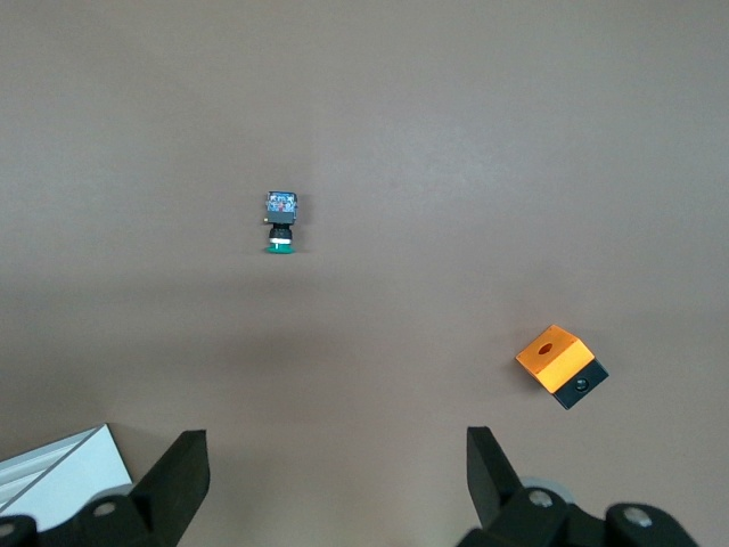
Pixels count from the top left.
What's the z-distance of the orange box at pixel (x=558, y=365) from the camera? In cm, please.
55.4 centimetres.
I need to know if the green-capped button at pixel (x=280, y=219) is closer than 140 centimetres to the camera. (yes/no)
Yes.
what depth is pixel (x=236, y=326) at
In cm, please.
61.3 centimetres.
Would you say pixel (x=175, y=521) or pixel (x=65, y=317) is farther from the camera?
Pixel (x=65, y=317).
